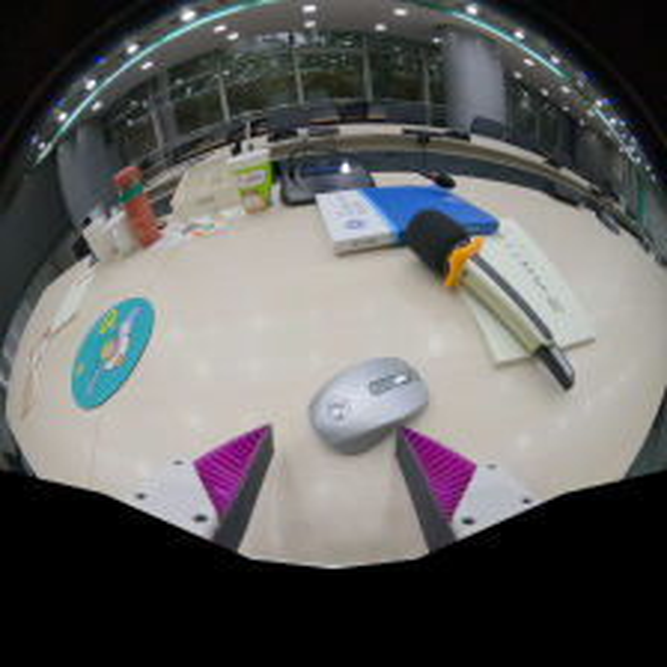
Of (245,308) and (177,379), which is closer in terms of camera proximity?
(177,379)

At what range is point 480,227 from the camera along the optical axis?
0.351 m

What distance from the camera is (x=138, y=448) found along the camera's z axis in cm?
19.5

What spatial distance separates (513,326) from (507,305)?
0.90 inches

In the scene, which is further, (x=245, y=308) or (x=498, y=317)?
(x=245, y=308)

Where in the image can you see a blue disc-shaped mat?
[111, 352]

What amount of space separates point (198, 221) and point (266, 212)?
19.0 cm

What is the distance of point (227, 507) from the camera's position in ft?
0.249

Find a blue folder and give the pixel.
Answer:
(403, 215)

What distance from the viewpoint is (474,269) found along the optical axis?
248 millimetres

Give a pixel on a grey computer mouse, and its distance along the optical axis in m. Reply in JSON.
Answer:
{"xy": [364, 400], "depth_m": 0.187}

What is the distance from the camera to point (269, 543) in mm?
145

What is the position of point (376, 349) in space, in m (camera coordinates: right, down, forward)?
(0.042, 0.017, 0.255)

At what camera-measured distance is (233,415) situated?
22.0 centimetres

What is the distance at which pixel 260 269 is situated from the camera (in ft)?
1.180

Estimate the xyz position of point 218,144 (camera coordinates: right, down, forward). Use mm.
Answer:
(-1607, -2627, 2631)

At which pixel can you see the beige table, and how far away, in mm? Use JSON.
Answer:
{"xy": [254, 329], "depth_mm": 286}

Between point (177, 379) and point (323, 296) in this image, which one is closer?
point (177, 379)

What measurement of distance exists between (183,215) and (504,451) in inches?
30.76

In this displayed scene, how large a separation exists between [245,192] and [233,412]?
1.366ft

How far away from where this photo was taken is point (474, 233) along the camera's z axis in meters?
0.359
